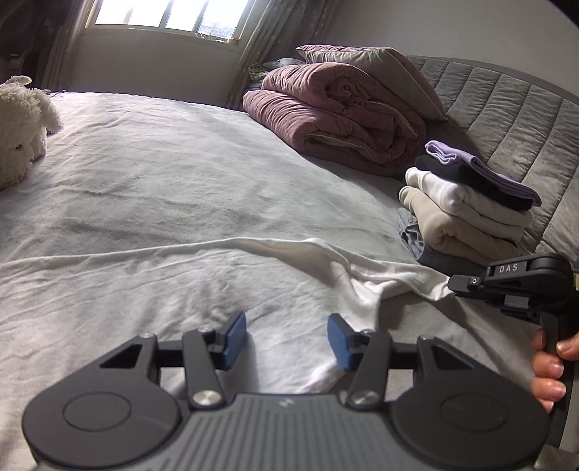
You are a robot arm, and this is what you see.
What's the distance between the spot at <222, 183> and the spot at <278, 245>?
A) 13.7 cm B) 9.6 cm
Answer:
A)
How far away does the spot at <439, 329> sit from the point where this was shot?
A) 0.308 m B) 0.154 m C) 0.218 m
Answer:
C)
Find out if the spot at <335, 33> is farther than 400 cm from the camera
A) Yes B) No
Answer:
B)
